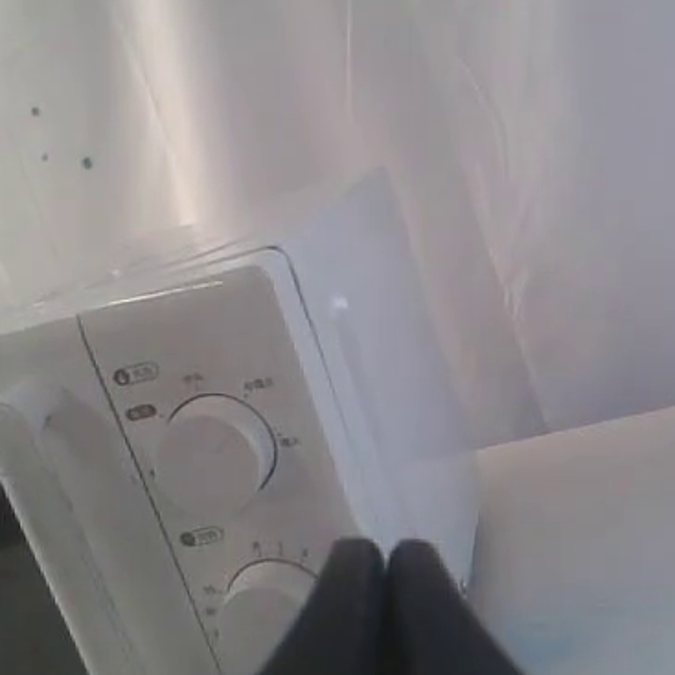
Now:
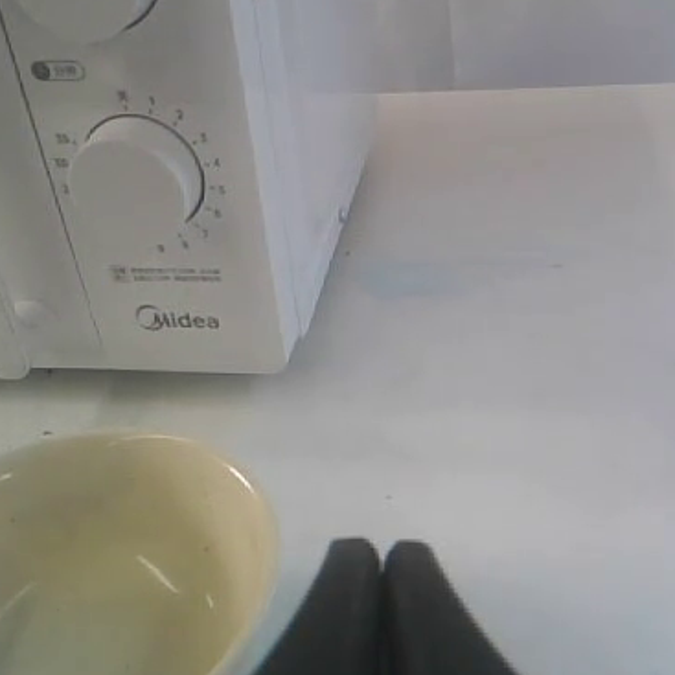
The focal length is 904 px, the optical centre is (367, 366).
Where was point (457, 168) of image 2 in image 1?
[566, 512]
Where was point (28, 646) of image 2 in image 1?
out of view
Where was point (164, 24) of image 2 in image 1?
[283, 485]
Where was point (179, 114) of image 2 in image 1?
[304, 552]
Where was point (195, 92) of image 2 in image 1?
[316, 532]
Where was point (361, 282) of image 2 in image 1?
hidden
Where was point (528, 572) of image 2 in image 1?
out of view
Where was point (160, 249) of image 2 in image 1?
hidden
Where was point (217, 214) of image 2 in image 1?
hidden
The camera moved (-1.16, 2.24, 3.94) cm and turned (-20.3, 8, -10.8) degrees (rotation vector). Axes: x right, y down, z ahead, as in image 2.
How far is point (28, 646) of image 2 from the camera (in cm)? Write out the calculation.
Match in image 1: out of view, so can't triangulate
Depth by eye ≈ 29.8 cm
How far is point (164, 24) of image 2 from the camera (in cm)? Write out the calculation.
Match in image 1: (283, 485)
Lens distortion: small
Corrected for the turn = (283, 485) rotated by (20.3, -8, 10.8) degrees = (159, 129)
Shift in y = 129 - 24 = 105 px
Pixels from centre = 129 - 366 = -237 px
Depth = (focal length * move down - pixels from centre * move ahead) / shift = (904 * 2.24 - (-237) * 3.94) / 105 = (2024.96 - (-933.78)) / 105 = 2958.74 / 105 = 28.2 cm
